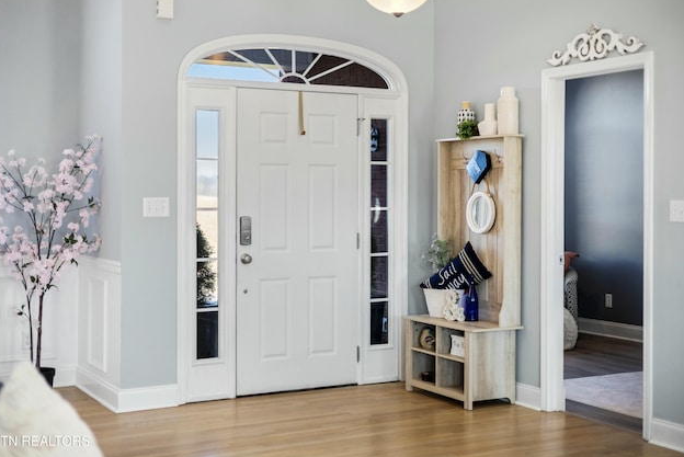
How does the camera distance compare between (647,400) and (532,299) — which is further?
(532,299)

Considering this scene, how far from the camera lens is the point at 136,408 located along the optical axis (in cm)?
506

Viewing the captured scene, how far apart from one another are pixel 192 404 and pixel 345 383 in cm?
111

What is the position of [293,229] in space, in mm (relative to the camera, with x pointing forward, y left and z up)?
(5562, 328, -7)

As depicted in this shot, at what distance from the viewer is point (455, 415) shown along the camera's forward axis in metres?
4.99

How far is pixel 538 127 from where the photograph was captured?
5.15 m

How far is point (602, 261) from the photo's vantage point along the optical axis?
306 inches

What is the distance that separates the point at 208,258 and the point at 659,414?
2.81 m

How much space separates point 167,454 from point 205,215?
65.0 inches

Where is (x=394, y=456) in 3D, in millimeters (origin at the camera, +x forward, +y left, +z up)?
(4161, -262, -1145)

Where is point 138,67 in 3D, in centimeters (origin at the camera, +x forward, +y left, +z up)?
(505, 124, 98)

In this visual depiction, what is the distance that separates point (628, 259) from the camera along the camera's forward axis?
753cm

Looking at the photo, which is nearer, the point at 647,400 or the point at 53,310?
the point at 647,400

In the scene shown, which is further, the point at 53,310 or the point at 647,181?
the point at 53,310

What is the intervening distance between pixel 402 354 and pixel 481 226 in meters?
1.14

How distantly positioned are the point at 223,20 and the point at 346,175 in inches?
52.2

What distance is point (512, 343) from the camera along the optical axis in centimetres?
527

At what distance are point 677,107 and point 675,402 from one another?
1.52 metres

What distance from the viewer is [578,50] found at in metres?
4.83

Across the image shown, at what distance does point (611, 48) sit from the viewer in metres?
4.60

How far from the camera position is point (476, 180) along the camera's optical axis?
543cm
